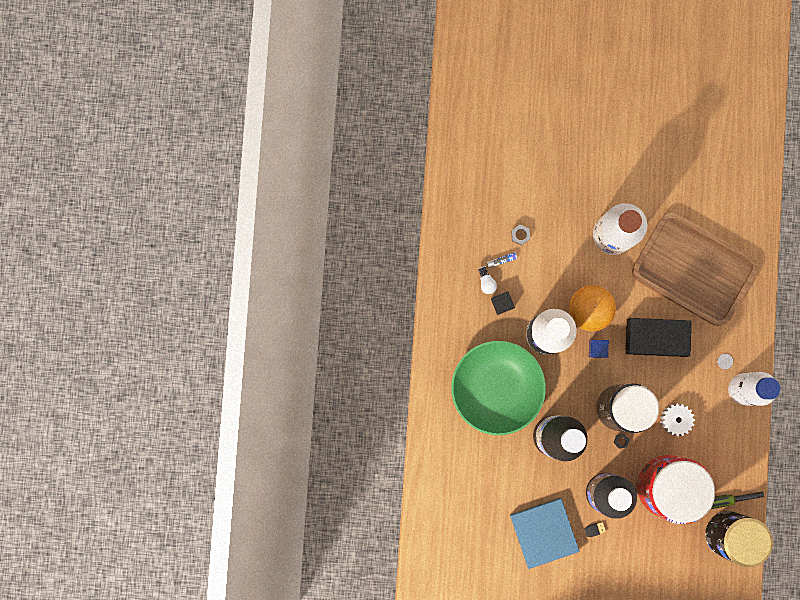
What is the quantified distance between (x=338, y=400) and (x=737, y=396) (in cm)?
110.0

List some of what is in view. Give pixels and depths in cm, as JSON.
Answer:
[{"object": "cube", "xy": [502, 303], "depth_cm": 196.2}, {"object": "bulb", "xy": [487, 281], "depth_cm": 196.9}]

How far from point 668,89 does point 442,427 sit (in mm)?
595

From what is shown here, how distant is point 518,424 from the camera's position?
1.951m

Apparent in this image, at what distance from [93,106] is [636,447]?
148.7 cm

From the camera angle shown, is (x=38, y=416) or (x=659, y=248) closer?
(x=659, y=248)

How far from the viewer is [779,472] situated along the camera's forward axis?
9.315 ft

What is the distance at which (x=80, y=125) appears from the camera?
2.892m

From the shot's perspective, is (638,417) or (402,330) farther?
(402,330)

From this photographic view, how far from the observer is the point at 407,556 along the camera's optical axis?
6.436 feet

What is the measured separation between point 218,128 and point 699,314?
4.218ft

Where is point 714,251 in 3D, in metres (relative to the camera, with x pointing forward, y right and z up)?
(1.990, 0.457, 0.070)

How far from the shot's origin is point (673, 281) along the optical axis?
198.7 cm

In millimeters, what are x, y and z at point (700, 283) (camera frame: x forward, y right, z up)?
(1987, 436, 24)

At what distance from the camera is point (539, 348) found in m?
1.904

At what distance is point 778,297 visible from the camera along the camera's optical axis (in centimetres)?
286.6

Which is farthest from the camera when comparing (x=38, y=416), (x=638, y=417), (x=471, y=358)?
(x=38, y=416)

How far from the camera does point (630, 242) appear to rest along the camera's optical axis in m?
1.882
